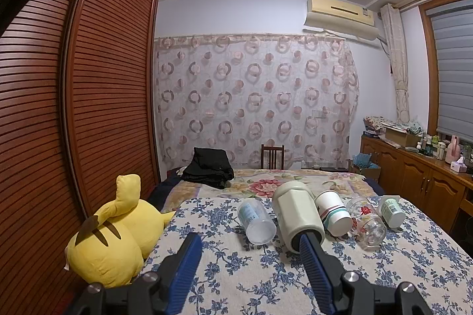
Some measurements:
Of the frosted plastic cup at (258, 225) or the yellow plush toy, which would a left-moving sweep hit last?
the yellow plush toy
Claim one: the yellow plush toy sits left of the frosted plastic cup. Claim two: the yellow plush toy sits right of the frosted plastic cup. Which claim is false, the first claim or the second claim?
the second claim
